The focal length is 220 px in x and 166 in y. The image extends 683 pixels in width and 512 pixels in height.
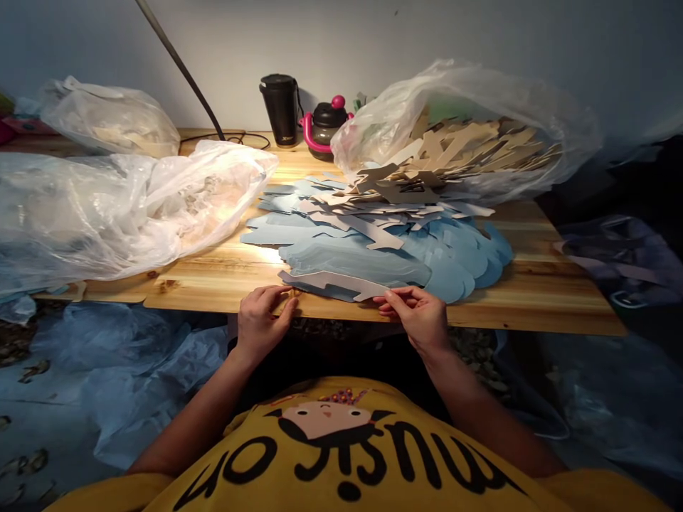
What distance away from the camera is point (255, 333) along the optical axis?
0.933ft

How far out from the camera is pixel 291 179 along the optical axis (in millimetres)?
563

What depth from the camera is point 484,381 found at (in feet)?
2.37

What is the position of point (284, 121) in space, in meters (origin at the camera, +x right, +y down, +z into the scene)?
(-0.155, -0.480, 0.589)

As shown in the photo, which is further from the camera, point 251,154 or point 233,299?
point 251,154

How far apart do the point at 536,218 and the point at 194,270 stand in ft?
2.43

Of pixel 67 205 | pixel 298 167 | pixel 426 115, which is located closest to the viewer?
pixel 67 205

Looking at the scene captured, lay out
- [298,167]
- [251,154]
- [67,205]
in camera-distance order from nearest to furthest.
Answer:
[67,205], [251,154], [298,167]

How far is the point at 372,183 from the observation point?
365 millimetres

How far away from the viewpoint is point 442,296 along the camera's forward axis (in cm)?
38.9

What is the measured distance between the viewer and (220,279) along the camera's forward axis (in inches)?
14.82

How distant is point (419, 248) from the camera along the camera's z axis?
407 millimetres

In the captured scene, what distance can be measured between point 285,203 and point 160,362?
35.69 inches

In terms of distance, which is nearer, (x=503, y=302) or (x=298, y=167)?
(x=503, y=302)

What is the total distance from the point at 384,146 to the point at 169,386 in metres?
1.18

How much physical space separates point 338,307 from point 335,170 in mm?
462

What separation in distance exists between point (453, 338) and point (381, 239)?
0.70 meters

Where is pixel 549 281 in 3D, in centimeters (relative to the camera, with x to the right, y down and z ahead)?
(37.7, 6.3, 46.1)

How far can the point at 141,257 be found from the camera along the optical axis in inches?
14.56

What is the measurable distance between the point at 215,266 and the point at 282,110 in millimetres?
557

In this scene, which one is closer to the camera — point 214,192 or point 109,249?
point 109,249

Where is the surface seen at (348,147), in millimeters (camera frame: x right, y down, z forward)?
(15, -353, 555)

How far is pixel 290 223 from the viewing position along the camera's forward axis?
42.8 cm
